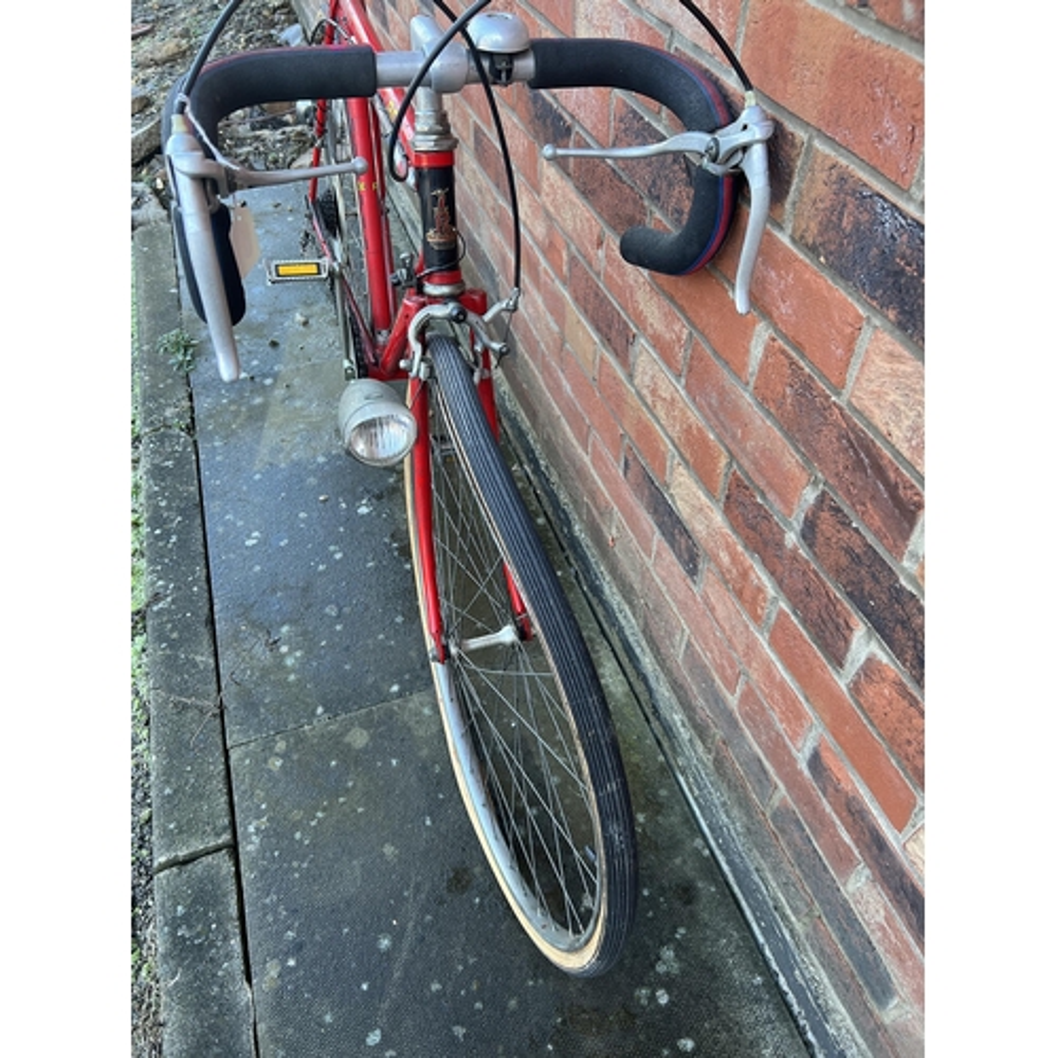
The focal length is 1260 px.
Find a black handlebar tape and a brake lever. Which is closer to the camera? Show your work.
Black handlebar tape: pixel (684, 106), depth ≈ 73.9 cm
Brake lever: pixel (202, 242), depth ≈ 65.7 cm
Comparison: 65.7 < 73.9
Answer: brake lever
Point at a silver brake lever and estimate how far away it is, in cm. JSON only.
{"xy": [720, 163], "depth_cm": 73.0}
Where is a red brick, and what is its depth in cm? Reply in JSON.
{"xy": [841, 449], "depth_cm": 75.3}
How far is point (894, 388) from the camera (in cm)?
69.2
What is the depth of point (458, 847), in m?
1.045
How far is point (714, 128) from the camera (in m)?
0.726
